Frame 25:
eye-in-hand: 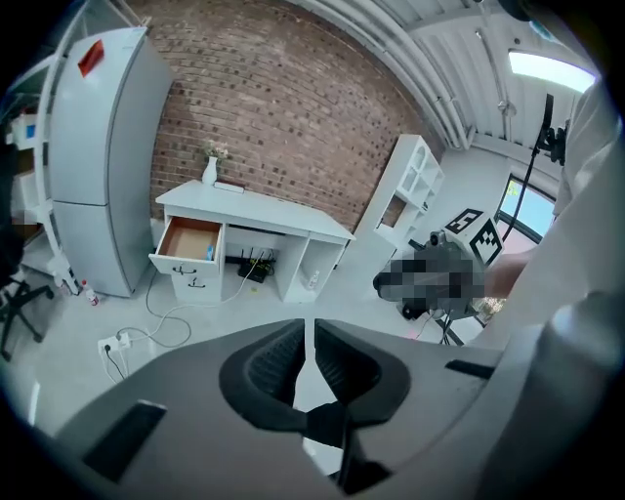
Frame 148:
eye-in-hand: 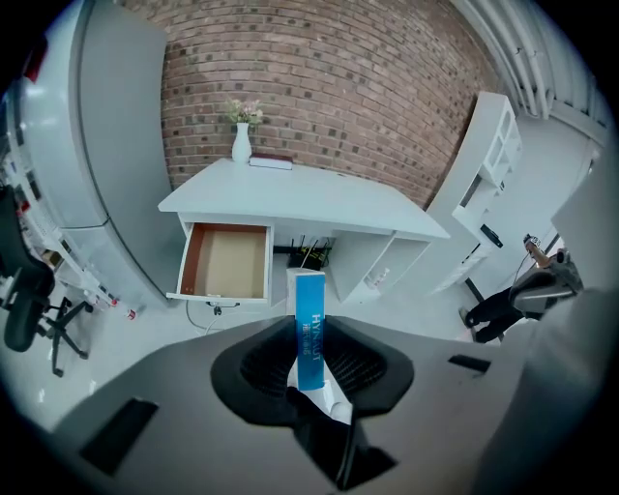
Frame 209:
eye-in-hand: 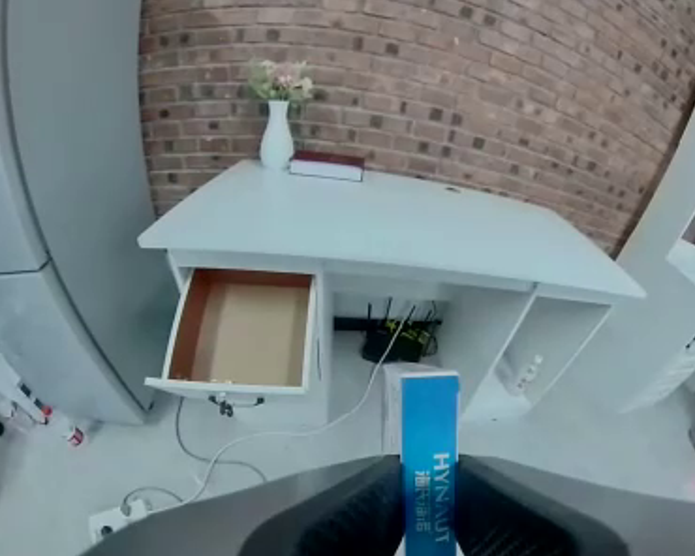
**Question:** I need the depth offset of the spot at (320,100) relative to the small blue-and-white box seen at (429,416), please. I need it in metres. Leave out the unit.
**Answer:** 0.87

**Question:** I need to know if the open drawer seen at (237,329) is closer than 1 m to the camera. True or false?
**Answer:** true

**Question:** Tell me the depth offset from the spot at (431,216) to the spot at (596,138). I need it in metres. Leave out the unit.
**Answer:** 0.16

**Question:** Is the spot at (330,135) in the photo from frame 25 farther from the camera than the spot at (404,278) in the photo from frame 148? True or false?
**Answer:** false

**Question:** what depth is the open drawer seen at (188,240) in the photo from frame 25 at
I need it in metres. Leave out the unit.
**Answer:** 0.73

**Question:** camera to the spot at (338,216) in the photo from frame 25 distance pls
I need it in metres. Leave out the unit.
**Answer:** 1.82

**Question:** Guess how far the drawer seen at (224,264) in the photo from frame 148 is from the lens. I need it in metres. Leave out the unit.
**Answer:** 0.56

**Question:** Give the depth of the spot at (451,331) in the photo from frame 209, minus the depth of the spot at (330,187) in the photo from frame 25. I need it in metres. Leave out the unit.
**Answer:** -0.36

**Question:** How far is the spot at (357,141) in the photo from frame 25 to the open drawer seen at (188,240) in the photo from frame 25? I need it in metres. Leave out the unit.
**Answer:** 1.82

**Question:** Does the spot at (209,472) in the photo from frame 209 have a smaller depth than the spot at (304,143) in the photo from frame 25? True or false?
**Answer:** true

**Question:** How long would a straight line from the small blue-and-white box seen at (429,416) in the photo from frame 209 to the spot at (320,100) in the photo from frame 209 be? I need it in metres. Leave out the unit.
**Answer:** 1.11

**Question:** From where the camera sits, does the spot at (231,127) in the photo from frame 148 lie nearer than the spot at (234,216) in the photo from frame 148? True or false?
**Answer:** false

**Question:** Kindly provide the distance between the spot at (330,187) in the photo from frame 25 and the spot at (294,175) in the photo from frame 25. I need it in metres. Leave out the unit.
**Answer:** 0.44

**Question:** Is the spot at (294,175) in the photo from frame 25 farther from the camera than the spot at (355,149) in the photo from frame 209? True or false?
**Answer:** true

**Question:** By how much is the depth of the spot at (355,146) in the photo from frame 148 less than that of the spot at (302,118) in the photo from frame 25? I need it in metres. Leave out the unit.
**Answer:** 0.20

